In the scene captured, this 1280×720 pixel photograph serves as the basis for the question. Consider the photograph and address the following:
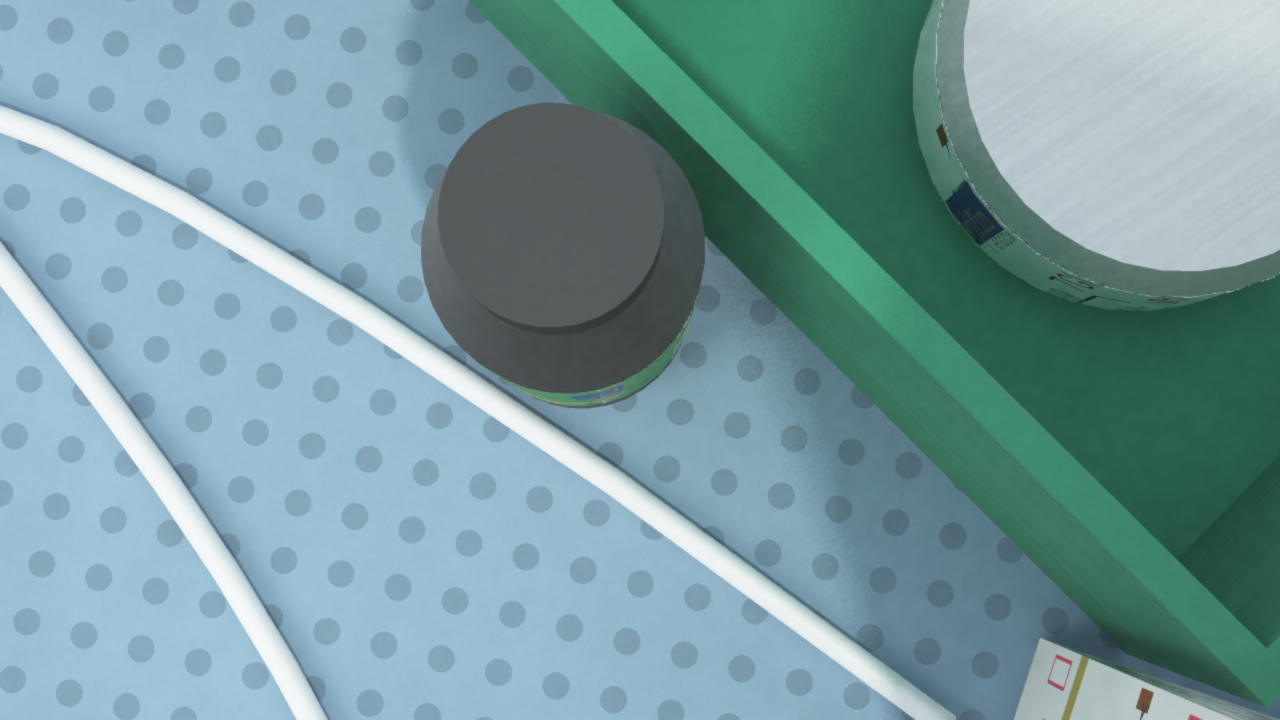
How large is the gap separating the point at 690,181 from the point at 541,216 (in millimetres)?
76

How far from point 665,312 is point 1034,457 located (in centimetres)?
6.1

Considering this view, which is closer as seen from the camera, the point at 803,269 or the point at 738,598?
the point at 803,269

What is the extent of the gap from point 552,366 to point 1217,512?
0.495 ft

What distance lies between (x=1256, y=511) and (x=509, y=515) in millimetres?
141

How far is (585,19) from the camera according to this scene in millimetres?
258

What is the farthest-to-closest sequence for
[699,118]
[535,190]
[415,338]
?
[415,338] > [699,118] > [535,190]

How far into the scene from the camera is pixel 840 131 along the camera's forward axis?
0.330 meters

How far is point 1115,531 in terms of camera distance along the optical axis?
0.829 feet

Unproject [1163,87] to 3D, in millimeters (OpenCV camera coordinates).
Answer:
(92, -48, 295)

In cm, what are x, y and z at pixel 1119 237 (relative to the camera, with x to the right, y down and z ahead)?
(8.4, -2.2, 29.3)

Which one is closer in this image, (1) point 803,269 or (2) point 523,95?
(1) point 803,269

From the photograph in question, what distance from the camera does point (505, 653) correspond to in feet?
1.069

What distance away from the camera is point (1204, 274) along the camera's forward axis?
0.961ft

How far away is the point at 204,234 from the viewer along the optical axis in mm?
331

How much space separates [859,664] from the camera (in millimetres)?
321

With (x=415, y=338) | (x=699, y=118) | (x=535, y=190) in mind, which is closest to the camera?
(x=535, y=190)

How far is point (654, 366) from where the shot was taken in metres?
0.278

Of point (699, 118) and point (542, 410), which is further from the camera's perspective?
point (542, 410)

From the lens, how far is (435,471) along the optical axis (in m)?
0.328

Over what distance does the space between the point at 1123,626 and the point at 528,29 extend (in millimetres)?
152

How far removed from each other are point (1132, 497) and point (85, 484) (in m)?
0.205

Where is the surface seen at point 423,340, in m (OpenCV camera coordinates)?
(-0.042, -0.004, 0.326)
